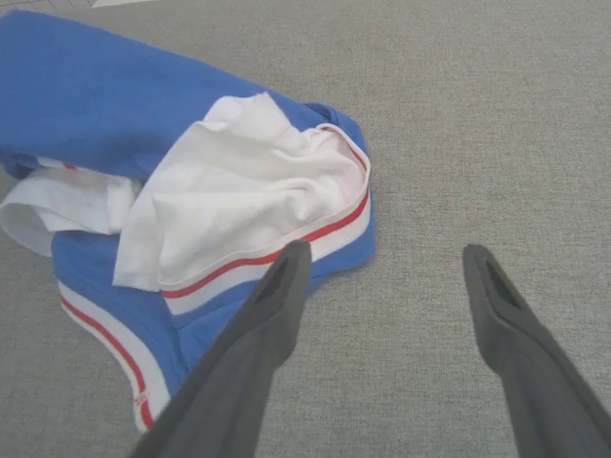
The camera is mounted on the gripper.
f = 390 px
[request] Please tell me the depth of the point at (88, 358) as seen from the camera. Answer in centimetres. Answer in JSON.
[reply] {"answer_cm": 21.1}
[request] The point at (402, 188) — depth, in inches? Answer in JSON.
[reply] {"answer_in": 8.4}
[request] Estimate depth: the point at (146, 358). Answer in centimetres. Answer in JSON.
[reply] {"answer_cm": 19.0}
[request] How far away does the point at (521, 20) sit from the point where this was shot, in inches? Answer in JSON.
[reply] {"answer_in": 10.2}
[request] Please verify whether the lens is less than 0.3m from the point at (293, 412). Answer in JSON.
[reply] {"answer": true}
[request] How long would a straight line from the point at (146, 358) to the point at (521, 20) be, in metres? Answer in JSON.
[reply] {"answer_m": 0.322}
